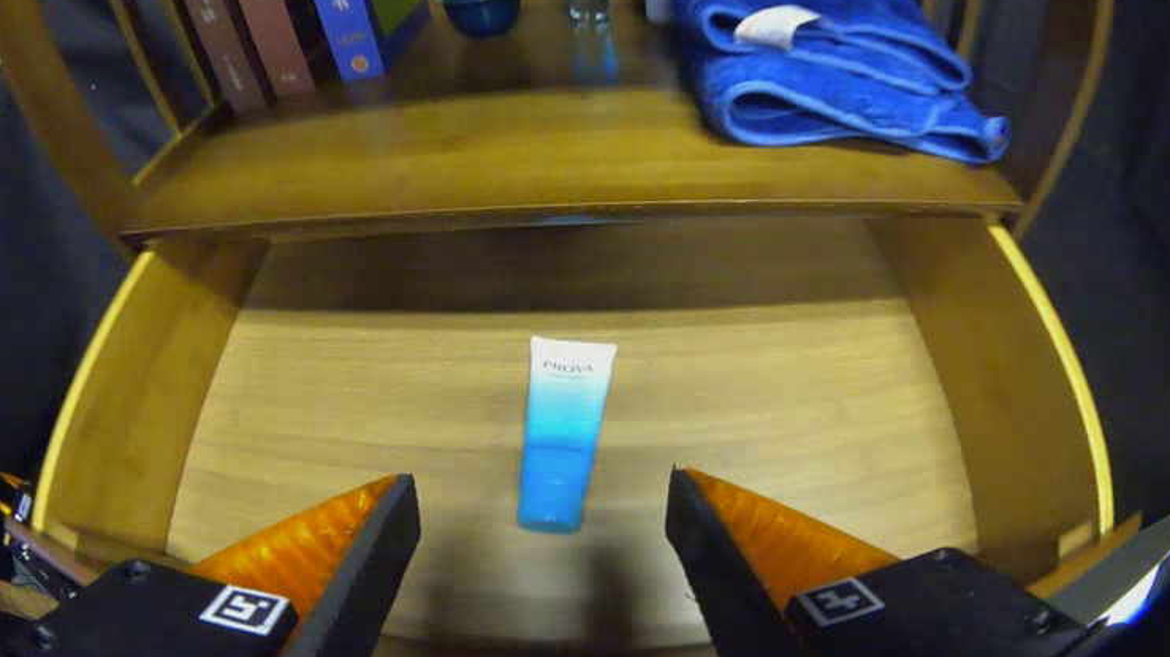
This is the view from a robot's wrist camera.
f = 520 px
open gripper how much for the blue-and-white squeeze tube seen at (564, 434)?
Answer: Maybe 0.039m.
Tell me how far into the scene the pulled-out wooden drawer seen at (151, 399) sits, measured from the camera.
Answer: About 0.241m.
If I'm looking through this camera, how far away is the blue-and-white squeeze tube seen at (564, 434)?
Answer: Maybe 0.253m.
